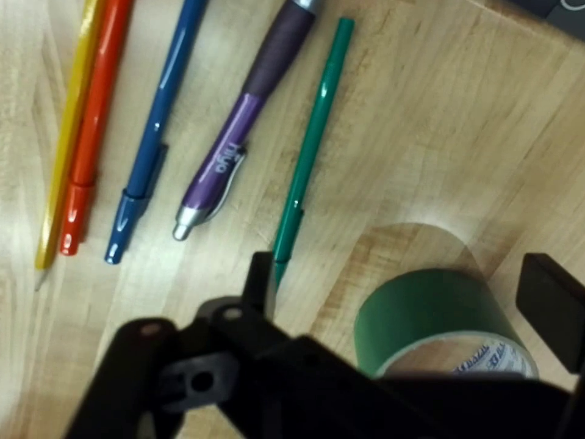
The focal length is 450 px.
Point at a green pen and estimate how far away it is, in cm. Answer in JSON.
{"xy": [333, 68], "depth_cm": 18.5}
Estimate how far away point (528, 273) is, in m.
0.15
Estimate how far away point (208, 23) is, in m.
0.18
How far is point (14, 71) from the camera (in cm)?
18.5
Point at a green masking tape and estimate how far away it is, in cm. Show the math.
Pixel: (434, 305)
Endpoints: (355, 323), (509, 323)
Apparent size = 509 - 355 = 154 px
True size: about 7.8 cm
Depth = focal length * true size / apparent size = 450 * 7.8 / 154 = 22.8 cm
